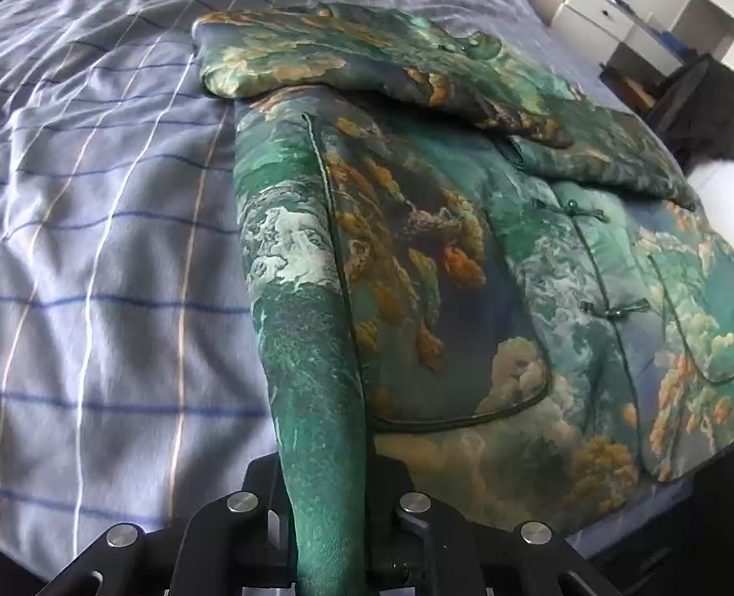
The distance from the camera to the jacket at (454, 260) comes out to 0.18 m.
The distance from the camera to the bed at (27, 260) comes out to 0.13 m.
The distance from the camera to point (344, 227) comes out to 0.14 m.
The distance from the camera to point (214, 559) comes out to 0.05 m.
